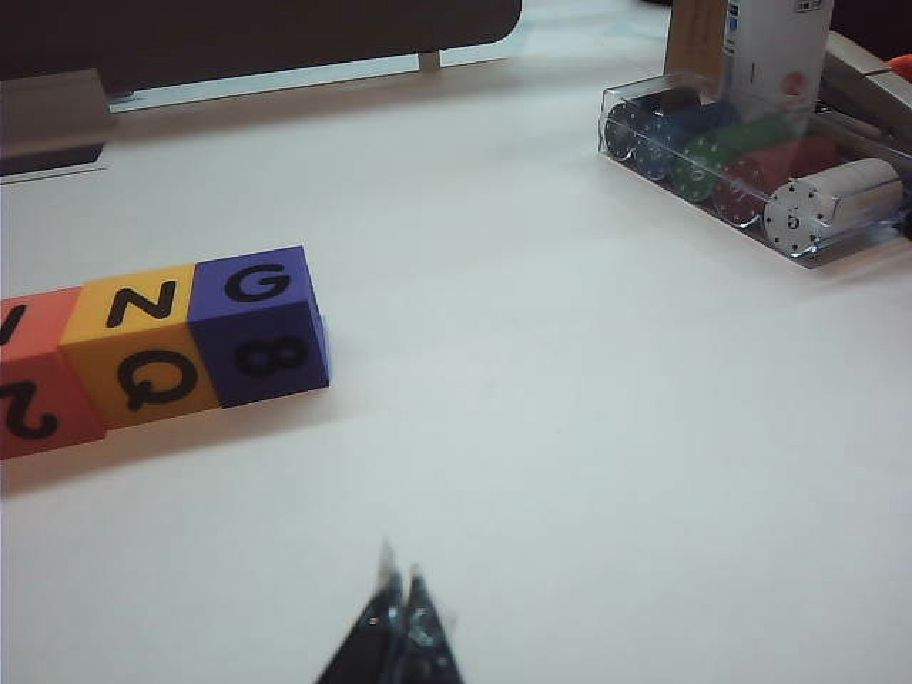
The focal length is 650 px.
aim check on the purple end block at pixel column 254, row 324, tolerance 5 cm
No.

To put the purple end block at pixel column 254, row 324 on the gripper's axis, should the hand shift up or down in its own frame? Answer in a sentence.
In gripper coordinates, pointing straight at the purple end block at pixel column 254, row 324 requires the gripper to move down.

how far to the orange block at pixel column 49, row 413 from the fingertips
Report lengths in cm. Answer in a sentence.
The distance separating the orange block at pixel column 49, row 413 from the fingertips is 25.4 cm.

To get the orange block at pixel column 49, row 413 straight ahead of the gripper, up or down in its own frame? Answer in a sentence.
In the gripper's frame, the vertical direction toward the orange block at pixel column 49, row 413 is down.

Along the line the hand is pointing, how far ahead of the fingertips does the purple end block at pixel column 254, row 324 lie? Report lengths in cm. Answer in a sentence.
In the pointing direction, the distance still to close between the jaws and the purple end block at pixel column 254, row 324 is 18.0 cm.

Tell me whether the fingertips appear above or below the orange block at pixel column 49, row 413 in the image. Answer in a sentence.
In the image, the fingertips are below the orange block at pixel column 49, row 413.

